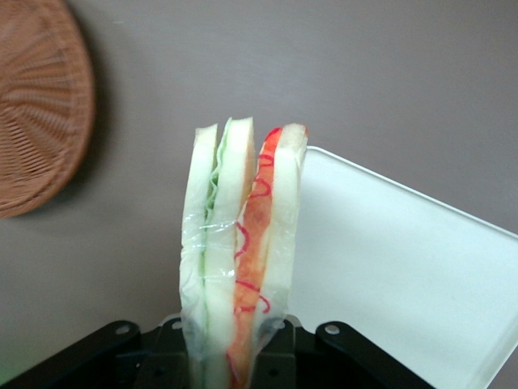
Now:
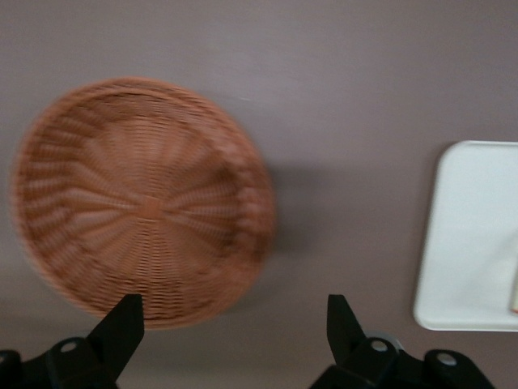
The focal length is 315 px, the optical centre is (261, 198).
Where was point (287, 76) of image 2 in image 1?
[162, 16]
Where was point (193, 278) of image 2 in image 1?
[8, 181]
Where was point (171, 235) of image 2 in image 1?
out of view
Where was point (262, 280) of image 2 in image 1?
[83, 213]
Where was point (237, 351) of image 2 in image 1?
[39, 277]
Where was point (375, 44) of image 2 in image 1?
[255, 18]
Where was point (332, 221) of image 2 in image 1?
[166, 179]
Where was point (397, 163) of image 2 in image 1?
hidden
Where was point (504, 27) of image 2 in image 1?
[380, 51]
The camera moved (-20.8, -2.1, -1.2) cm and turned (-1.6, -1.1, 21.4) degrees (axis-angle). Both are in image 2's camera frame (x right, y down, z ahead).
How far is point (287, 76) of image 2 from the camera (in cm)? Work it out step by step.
In image 1: (162, 16)
Lens distortion: small
Without the rotation = (162, 16) rotated by (1.6, 1.1, -21.4) degrees = (106, 54)
Disparity in x = 106 − 287 = -181 px
Pixels from centre = 106 − 261 = -155 px
Depth = (focal length × move right − pixels from centre × move ahead) ÷ disparity = (315 × (-20.8) − (-155) × (-1.2)) ÷ (-181) = (-6552 − 186) ÷ (-181) = -6738 ÷ (-181) = 37.2 cm
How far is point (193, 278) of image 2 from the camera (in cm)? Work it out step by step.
In image 1: (8, 181)
Lens distortion: small
Without the rotation = (8, 181) rotated by (1.6, 1.1, -21.4) degrees = (28, 264)
Disparity in x = 28 − 193 = -165 px
Pixels from centre = 28 − 261 = -233 px
Depth = (focal length × move right − pixels from centre × move ahead) ÷ disparity = (315 × (-20.8) − (-233) × (-1.2)) ÷ (-165) = (-6552 − 279.6) ÷ (-165) = -6831.6 ÷ (-165) = 41.4 cm
